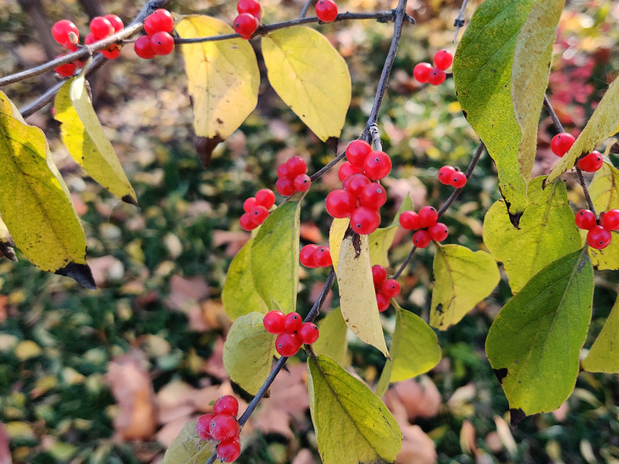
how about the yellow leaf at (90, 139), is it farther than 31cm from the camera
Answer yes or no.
No
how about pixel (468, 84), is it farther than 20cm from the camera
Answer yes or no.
No
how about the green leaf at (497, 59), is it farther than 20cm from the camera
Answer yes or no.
No
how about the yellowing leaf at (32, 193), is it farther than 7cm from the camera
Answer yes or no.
Yes
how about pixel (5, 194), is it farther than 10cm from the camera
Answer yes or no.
Yes
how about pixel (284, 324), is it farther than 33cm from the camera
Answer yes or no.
No
